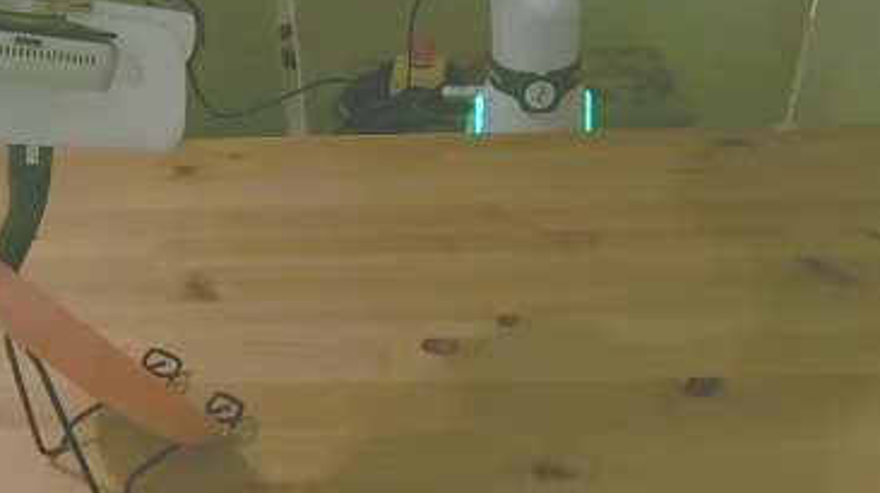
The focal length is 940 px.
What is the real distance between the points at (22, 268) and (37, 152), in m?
0.07
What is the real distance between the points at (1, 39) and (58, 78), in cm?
3.4
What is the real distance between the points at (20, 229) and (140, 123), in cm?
8.7
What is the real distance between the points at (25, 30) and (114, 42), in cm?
4.5
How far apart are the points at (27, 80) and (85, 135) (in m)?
0.04
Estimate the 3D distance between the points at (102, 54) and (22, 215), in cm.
9.8
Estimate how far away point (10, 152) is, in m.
0.51
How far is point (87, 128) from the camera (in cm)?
50.7
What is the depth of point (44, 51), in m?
0.49
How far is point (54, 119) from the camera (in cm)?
49.6
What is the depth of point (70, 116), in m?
0.50
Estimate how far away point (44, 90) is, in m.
0.49
